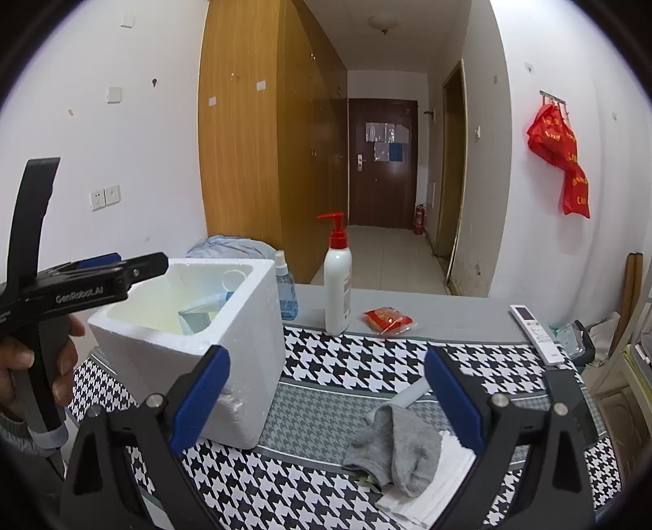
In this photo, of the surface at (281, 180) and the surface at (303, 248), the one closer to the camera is the surface at (281, 180).
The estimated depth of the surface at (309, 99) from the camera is 1.60 meters.
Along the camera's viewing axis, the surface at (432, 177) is 2.92 meters out.
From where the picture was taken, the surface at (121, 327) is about 0.17 meters away.
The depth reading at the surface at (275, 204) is 1.42 meters.
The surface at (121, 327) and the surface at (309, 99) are 2.04 meters apart.
